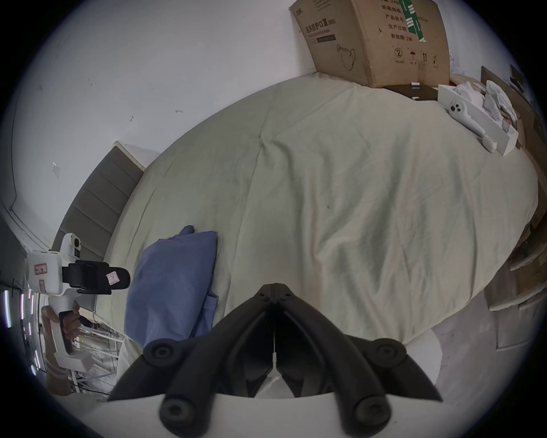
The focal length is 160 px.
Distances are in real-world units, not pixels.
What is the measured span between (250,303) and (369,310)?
0.123m

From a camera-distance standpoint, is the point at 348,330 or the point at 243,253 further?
the point at 243,253

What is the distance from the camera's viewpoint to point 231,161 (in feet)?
1.209

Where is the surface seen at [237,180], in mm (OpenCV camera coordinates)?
(-72, -78, 313)

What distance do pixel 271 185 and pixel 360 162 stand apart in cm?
15.0

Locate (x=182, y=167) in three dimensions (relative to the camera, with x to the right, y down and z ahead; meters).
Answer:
(-0.335, -0.190, 0.515)

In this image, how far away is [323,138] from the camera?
0.931ft

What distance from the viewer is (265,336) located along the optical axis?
7.2 cm

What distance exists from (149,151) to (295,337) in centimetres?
146.5

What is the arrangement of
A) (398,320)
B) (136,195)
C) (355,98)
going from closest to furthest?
(398,320) → (355,98) → (136,195)

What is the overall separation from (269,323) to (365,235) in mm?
144

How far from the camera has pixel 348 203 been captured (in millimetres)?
195

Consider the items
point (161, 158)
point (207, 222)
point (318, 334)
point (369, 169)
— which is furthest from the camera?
point (161, 158)

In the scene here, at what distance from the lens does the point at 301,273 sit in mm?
172

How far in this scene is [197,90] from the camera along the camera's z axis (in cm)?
73.0

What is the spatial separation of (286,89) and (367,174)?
657 mm

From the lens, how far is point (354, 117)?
0.952 feet

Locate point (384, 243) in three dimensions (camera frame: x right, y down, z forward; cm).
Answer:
(12.3, 2.7, 15.1)

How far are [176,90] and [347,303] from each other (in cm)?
125.4

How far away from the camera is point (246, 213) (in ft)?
0.832

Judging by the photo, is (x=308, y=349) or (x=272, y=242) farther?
(x=272, y=242)

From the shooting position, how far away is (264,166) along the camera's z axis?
0.301m

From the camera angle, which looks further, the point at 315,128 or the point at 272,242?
the point at 315,128
